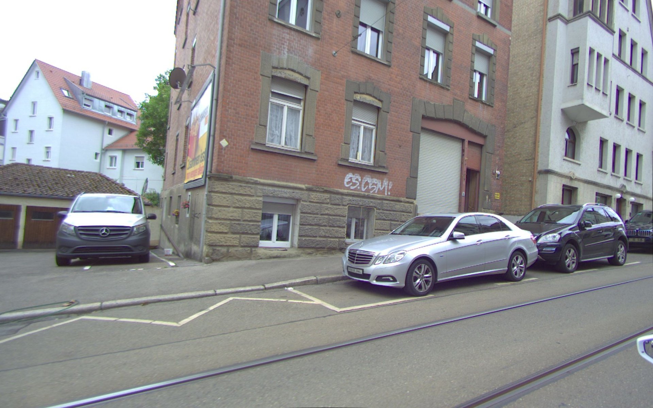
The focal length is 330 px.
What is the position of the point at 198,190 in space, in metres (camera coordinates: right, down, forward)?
(-3.59, -0.42, 9.23)

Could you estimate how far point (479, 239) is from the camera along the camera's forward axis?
6.77 meters

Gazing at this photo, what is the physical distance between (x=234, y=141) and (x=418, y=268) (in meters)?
5.25

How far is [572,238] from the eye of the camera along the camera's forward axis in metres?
8.78

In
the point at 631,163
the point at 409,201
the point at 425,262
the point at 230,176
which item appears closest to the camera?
the point at 425,262

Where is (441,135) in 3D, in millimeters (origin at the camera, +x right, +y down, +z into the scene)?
(4169, -2543, 12403)

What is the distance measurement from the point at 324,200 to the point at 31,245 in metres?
15.7

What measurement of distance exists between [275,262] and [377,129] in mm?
5329

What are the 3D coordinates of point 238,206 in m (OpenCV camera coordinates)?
(-2.24, 0.01, 8.31)

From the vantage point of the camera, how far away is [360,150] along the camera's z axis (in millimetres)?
10635

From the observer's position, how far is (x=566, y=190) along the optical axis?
17565 mm

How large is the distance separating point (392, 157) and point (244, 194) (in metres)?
5.05

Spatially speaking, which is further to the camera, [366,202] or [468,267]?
[366,202]

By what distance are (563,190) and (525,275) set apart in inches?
512

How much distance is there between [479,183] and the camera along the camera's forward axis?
1337 cm

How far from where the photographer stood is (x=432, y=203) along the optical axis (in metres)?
12.2

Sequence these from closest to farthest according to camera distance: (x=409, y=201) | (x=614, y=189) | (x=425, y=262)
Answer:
(x=425, y=262)
(x=409, y=201)
(x=614, y=189)

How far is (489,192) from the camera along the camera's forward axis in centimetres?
1360

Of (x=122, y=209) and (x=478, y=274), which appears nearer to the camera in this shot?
(x=478, y=274)

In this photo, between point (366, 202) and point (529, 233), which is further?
point (366, 202)

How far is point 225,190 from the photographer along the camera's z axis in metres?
8.13

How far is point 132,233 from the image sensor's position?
807cm

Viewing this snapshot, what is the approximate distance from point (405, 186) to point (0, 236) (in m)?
18.1
